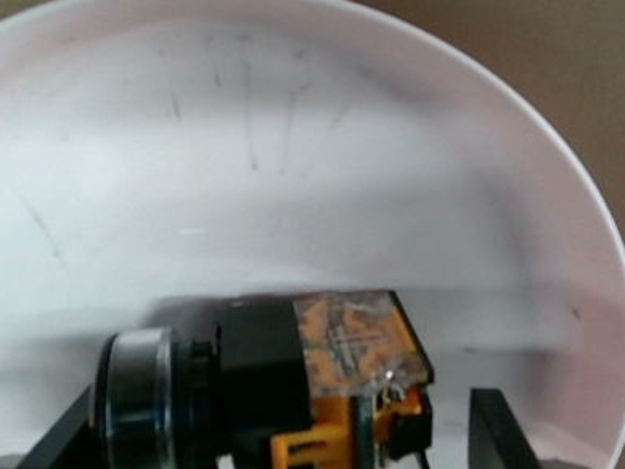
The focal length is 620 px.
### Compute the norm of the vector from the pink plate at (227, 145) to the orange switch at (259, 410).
Around 6 centimetres.

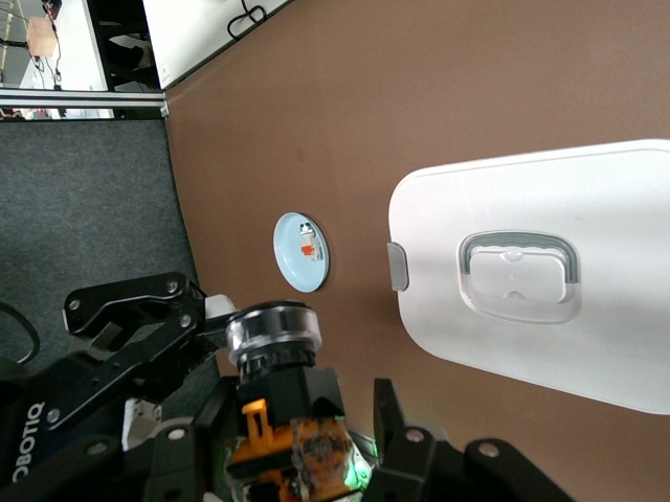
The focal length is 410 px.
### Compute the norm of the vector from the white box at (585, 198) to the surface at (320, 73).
Around 56 centimetres.

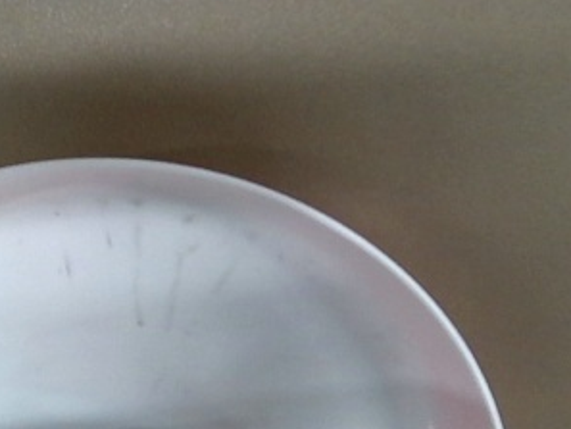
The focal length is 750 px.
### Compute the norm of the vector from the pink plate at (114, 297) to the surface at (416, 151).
Around 7 centimetres.

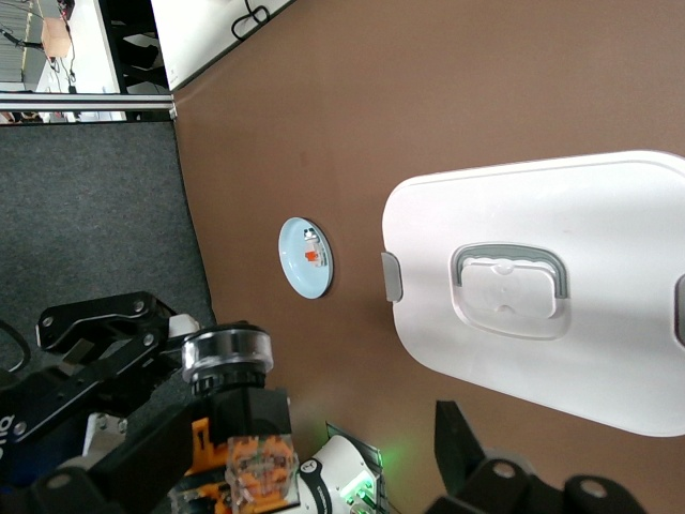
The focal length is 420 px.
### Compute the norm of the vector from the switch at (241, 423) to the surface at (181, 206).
Around 137 centimetres.

